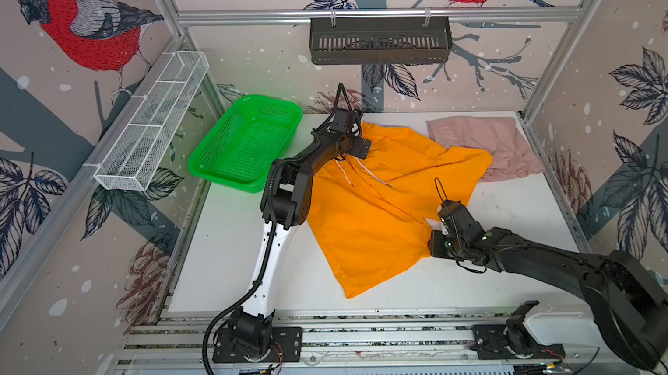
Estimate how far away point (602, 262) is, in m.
0.475
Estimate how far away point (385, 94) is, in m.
1.200
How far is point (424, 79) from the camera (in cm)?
116.2
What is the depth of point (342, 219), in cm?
94.6
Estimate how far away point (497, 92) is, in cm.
120.0
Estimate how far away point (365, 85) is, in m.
1.174
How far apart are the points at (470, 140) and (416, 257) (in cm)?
46.2
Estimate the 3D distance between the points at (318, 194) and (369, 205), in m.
0.163
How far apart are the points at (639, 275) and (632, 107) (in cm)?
49.6
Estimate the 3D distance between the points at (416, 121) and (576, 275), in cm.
80.1
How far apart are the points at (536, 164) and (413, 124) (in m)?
0.437
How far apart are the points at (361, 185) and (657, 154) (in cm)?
72.7
